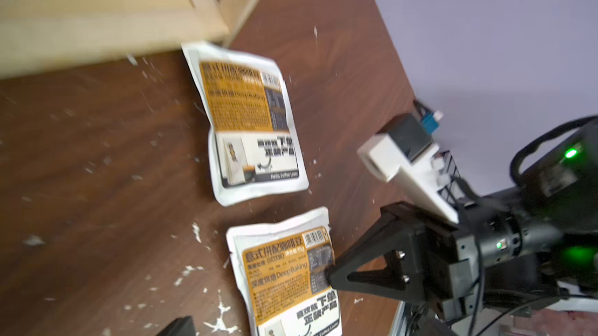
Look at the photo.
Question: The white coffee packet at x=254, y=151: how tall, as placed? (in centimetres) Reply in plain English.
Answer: Its top is 2.0 cm up.

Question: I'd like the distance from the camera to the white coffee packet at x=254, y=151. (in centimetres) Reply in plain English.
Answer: 19.2 cm from the camera.

